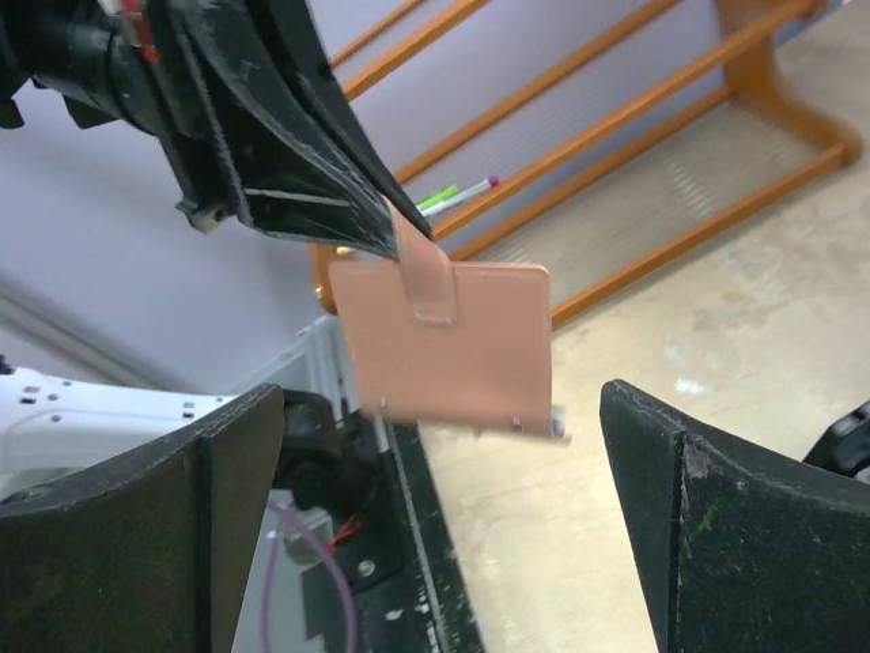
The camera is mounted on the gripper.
1. Looking down the gripper's axis, how far ahead of the tips is the holder at <449, 340>, in millimetres?
Approx. 67 mm
2. is it lined up with the holder at <449, 340> within 40 mm or not
Return a boolean.
False
